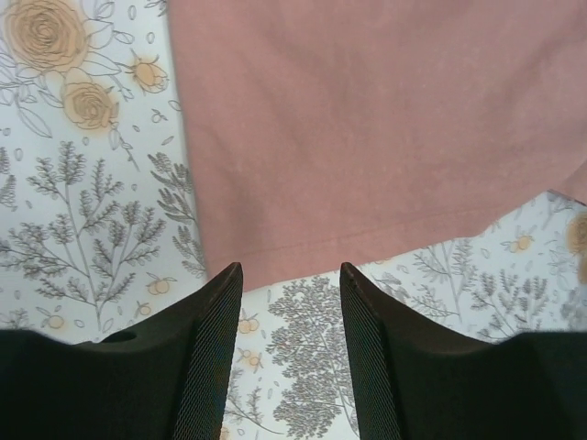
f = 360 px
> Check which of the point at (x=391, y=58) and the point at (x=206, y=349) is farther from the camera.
The point at (x=391, y=58).
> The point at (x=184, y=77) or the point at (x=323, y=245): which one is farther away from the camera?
The point at (x=323, y=245).
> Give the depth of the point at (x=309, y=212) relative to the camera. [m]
0.256 m.
